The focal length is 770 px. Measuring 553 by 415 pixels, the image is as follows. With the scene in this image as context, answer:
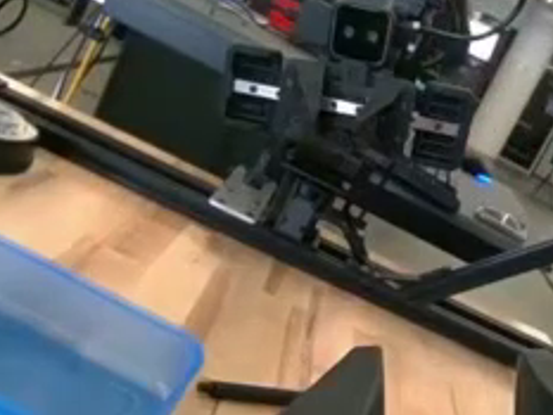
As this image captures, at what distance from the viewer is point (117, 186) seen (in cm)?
64.7

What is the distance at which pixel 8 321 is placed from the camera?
0.41 metres

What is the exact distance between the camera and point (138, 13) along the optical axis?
1.12 metres

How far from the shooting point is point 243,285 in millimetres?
570

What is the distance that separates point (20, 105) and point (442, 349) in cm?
42.6

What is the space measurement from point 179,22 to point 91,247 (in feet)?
2.12

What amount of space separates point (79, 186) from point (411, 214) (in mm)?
370

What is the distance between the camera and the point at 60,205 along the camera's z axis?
56.3cm

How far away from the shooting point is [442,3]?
596 mm

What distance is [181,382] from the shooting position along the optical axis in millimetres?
395

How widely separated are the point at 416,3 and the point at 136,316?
1.059 ft

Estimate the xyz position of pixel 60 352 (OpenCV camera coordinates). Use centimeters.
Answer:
(-10.6, 7.3, 39.8)

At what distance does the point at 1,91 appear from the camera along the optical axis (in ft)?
2.35

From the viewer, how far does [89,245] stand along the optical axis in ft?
1.71

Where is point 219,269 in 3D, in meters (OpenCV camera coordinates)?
(-0.040, 0.046, 0.580)

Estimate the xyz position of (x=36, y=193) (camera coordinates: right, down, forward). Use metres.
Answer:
(-0.164, -0.009, 0.563)

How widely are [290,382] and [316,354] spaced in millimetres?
53
